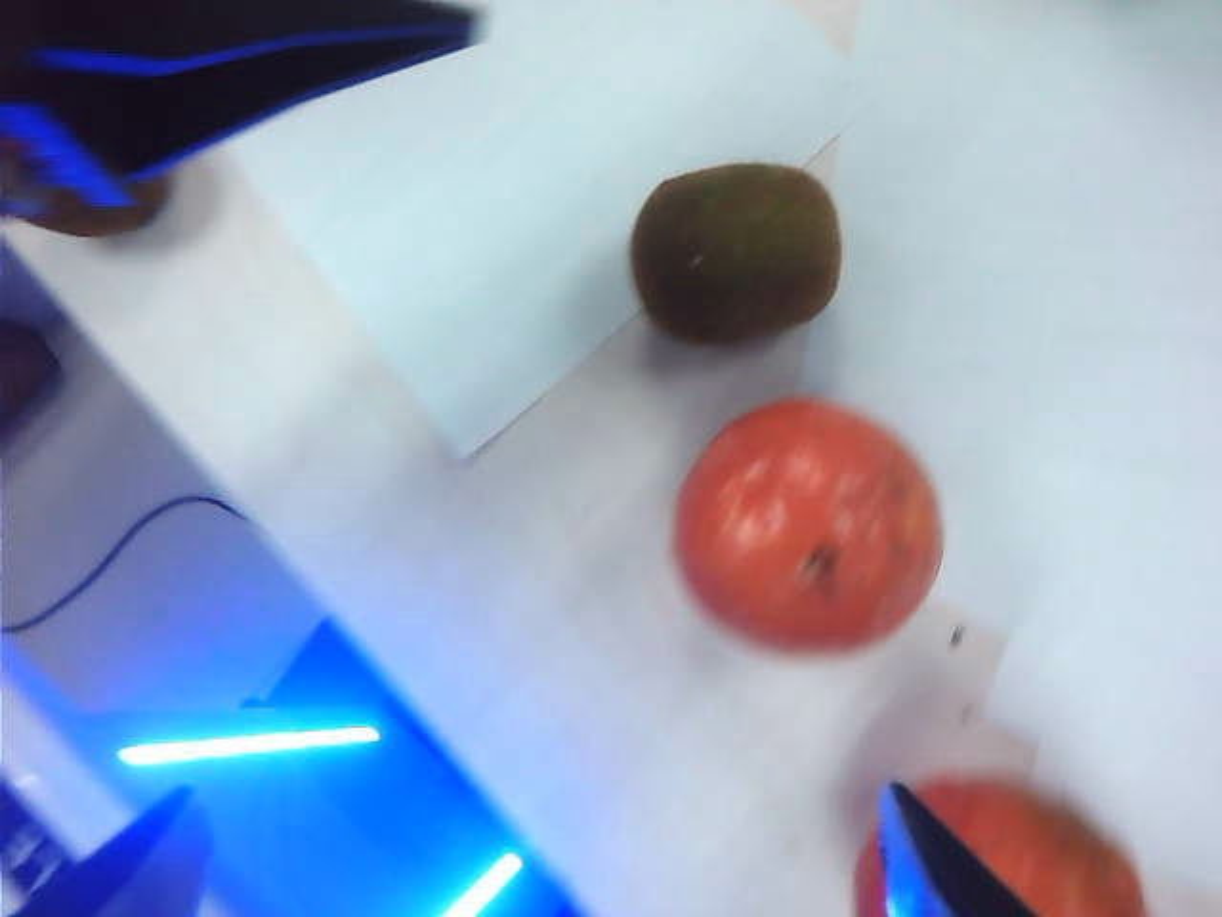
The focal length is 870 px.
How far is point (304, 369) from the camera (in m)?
0.361
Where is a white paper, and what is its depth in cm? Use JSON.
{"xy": [464, 191], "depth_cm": 36.1}
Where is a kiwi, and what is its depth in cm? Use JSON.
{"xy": [736, 243], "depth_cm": 27.9}
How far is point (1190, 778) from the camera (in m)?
0.266
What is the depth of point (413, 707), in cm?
32.5
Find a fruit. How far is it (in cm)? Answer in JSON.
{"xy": [808, 530], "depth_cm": 23.3}
